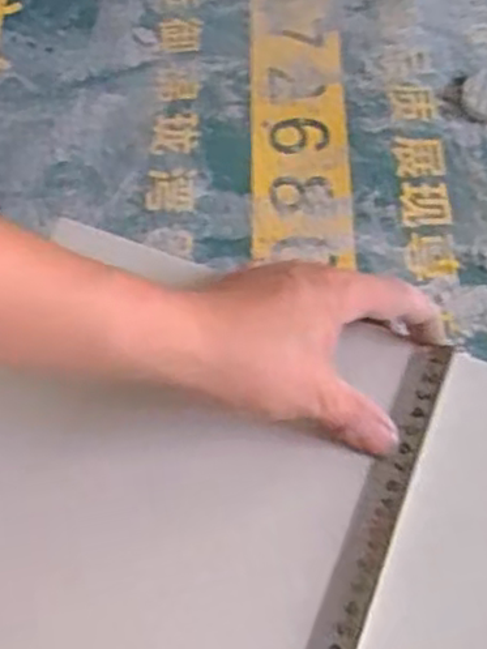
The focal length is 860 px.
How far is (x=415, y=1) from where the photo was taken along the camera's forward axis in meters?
0.646

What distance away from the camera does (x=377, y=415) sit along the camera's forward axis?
0.445m

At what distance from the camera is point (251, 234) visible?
0.568m

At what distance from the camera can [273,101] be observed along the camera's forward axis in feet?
2.018

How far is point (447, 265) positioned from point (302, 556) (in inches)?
8.44

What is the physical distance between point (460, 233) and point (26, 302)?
0.326 meters

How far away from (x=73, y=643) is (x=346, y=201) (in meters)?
0.311

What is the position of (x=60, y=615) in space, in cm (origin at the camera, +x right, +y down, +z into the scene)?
(-8.9, 13.9, 43.8)

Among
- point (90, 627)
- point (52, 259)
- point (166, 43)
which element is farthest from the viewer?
point (166, 43)

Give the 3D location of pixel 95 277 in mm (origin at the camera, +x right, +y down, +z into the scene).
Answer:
(-61, -20, 353)

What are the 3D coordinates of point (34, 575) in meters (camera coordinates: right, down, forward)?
(-0.103, 0.122, 0.442)

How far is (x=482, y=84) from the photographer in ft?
1.988

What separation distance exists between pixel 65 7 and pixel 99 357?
1.329 feet

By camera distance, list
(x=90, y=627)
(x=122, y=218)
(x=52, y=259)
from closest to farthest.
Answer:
(x=52, y=259) → (x=90, y=627) → (x=122, y=218)

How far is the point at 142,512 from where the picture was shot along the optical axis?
1.471ft

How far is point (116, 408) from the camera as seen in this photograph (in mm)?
454

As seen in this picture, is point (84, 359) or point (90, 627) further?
point (90, 627)

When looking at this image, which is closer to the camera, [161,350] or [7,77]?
[161,350]

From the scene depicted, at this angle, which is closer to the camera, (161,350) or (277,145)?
(161,350)

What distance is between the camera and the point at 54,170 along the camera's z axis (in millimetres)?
599

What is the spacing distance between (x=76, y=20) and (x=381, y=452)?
416 millimetres

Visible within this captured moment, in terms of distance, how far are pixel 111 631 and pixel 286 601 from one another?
3.36 inches

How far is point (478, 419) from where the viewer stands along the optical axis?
0.448 meters
